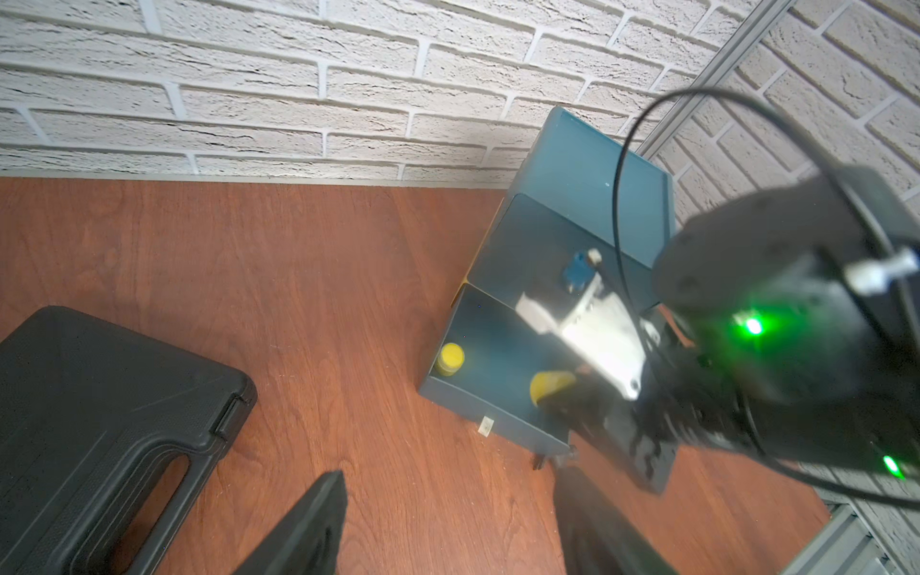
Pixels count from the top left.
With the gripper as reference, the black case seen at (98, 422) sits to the left.
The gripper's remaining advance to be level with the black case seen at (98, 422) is 126 mm.
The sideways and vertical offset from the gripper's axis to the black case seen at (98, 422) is 287 mm to the left and 115 mm down.
